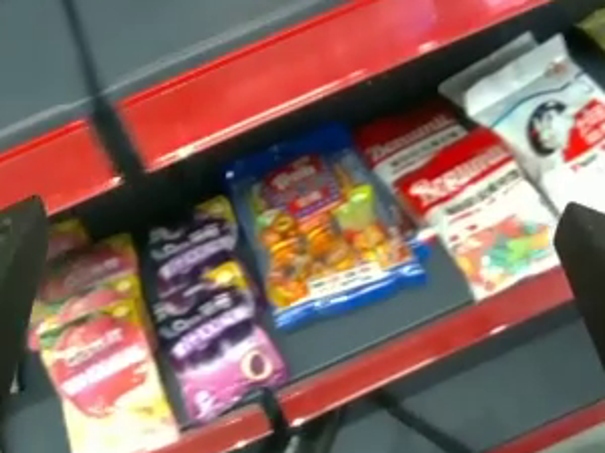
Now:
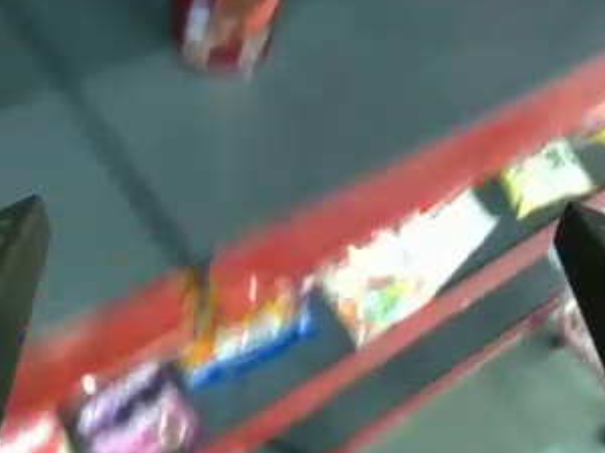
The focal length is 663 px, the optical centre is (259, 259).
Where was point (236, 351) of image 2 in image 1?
[330, 294]
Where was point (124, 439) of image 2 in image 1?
[209, 370]
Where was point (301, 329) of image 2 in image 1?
[406, 273]
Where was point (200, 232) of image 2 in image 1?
[112, 78]
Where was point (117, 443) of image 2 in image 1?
[202, 375]
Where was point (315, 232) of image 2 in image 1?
[232, 76]
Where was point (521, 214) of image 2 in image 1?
out of view
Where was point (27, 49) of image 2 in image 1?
out of view
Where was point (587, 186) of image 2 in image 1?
out of view
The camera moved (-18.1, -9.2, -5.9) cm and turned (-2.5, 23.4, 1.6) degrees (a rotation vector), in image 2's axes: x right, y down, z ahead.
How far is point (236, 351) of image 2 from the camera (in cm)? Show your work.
In image 1: (330, 294)
Lens distortion: small
Corrected for the turn = (330, 294) rotated by (2.5, -23.4, -1.6) degrees = (53, 267)
Shift in x = 53 − 236 = -183 px
Pixels from centre = 53 − 259 = -206 px
Depth = (focal length × move right − pixels from centre × move ahead) / shift = (663 × (-18.1) − (-206) × (-5.9)) / (-183) = (-12000.3 − 1215.4) / (-183) = -13215.7 / (-183) = 72.2 cm
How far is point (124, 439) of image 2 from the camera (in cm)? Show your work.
In image 1: (209, 370)
Lens distortion: small
Corrected for the turn = (209, 370) rotated by (2.5, -23.4, -1.6) degrees = (-84, 358)
Shift in x = -84 − 124 = -208 px
Pixels from centre = -84 − 259 = -343 px
Depth = (focal length × move right − pixels from centre × move ahead) / shift = (663 × (-18.1) − (-343) × (-5.9)) / (-208) = (-12000.3 − 2023.7) / (-208) = -14024 / (-208) = 67.4 cm
